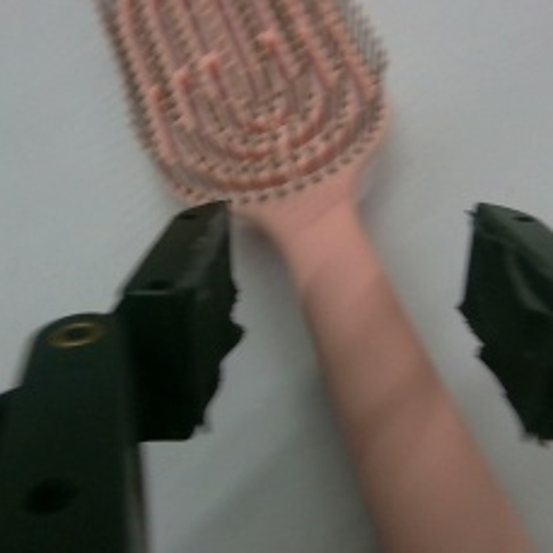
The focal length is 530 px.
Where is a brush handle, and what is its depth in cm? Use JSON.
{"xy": [435, 496], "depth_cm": 9.4}
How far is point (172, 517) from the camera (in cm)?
12.9
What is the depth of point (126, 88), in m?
0.174
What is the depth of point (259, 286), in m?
0.147
